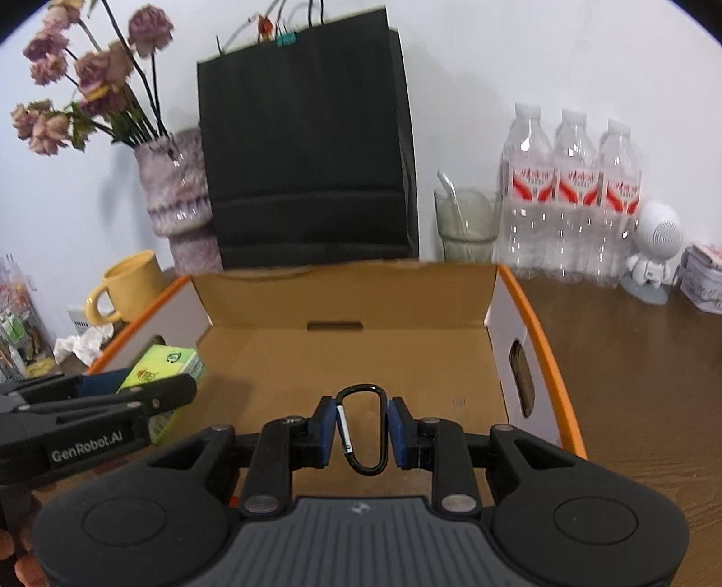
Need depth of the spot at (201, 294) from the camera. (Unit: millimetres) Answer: Approximately 347mm
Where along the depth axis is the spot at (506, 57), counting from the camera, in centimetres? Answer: Approximately 28.4cm
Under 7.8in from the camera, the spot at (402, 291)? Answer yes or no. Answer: No
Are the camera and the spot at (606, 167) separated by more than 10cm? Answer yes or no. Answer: Yes
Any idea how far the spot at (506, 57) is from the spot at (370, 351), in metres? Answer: Approximately 0.393m
